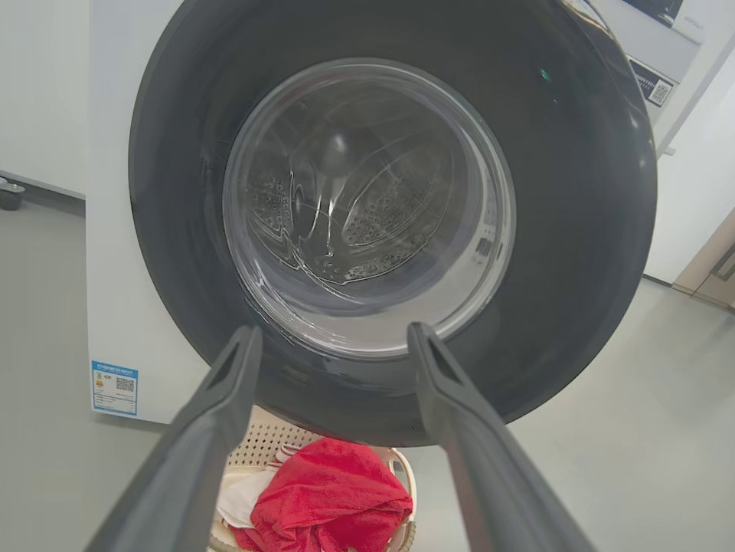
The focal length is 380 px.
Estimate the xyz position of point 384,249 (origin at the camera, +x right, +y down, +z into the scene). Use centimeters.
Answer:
(2.1, -3.2, 47.2)

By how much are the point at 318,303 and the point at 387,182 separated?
0.166 metres

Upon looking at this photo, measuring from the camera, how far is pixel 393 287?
0.474m

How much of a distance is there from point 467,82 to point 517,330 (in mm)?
221

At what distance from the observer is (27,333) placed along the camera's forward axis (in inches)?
22.58

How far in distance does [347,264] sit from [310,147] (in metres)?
0.147

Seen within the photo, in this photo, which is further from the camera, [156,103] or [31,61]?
[31,61]

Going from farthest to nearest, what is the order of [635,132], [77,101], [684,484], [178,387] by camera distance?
[684,484], [77,101], [178,387], [635,132]

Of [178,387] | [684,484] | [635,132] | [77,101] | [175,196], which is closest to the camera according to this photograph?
[635,132]

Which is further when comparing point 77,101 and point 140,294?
point 77,101

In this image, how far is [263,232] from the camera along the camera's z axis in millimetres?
443

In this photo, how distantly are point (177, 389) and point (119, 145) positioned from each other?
0.342 metres

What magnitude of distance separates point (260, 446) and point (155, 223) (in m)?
0.352

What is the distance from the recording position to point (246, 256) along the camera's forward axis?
1.425ft

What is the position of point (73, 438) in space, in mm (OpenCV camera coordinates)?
(-416, 231, 471)

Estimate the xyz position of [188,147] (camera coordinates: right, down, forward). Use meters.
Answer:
(-0.176, -0.127, 0.360)

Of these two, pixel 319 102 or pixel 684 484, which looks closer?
pixel 319 102

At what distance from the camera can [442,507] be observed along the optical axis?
24.86 inches

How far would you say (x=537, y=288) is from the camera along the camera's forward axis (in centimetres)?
34.7

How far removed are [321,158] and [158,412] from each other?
0.450 meters

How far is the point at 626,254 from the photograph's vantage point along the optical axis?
298 millimetres

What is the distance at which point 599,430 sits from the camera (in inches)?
40.93

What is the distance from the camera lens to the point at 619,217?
11.77 inches
